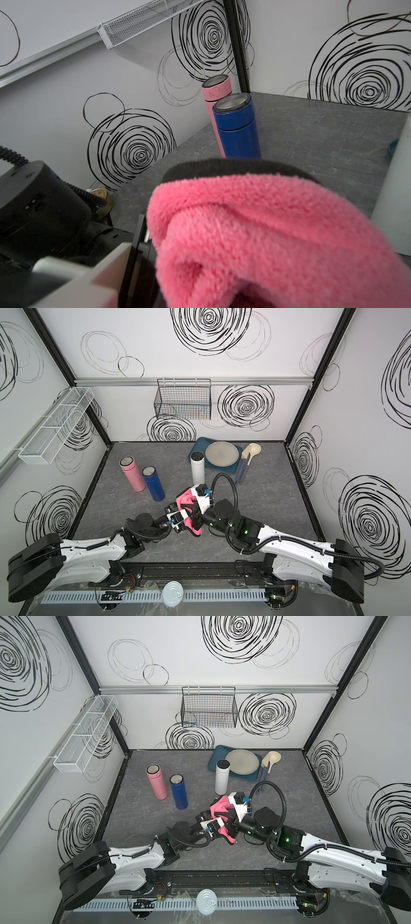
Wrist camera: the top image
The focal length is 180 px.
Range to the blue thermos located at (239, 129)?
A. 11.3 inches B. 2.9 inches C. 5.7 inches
A.
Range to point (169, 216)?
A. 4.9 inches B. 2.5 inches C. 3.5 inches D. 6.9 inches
B.
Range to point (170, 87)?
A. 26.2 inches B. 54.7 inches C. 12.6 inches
A.
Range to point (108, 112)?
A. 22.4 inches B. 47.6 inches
A.
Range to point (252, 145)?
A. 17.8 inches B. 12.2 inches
B.
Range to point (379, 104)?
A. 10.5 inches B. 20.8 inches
B.
